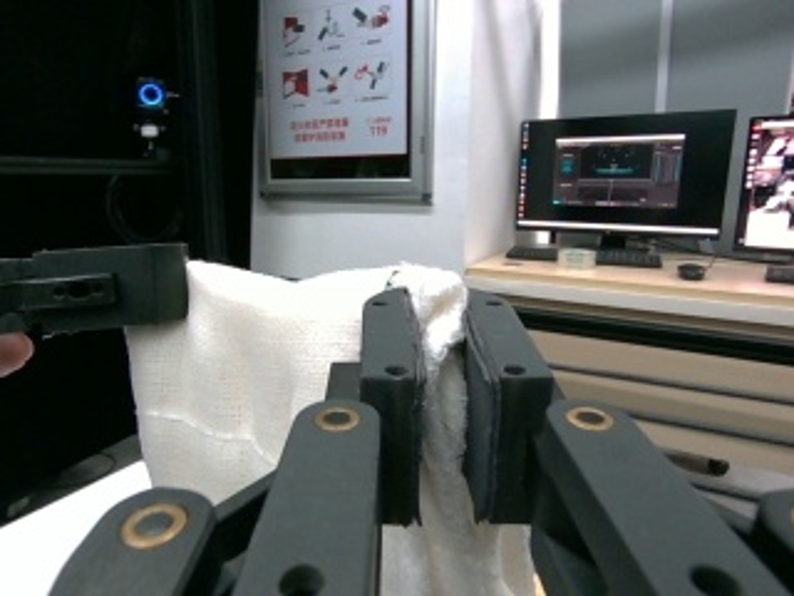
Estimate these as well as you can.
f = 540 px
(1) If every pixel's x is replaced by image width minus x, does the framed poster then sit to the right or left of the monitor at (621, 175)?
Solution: Right.
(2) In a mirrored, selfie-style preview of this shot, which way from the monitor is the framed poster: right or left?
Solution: Right.
